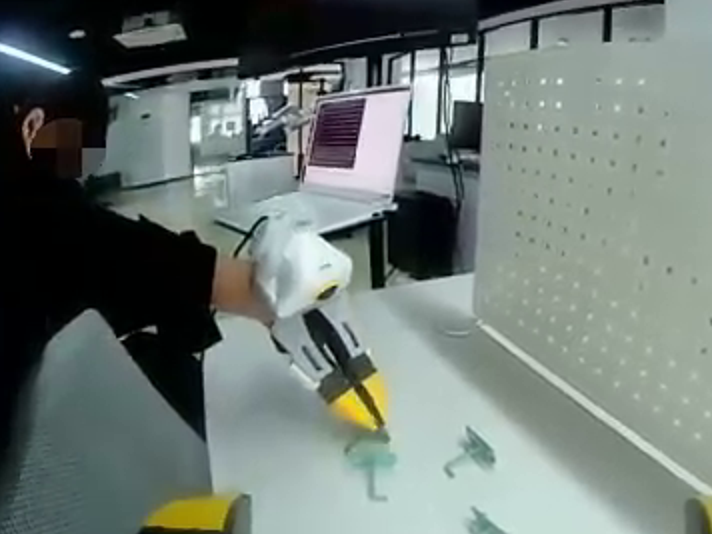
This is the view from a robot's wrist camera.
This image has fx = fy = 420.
The estimated depth of pixel (255, 139) from the camera is 5.25 metres.
From the lens, pixel (413, 393) is about 0.44 metres away.
The depth of pixel (337, 125) is 0.94 metres.
Measured from the camera, the closer of pixel (229, 125) and pixel (501, 13) is pixel (501, 13).
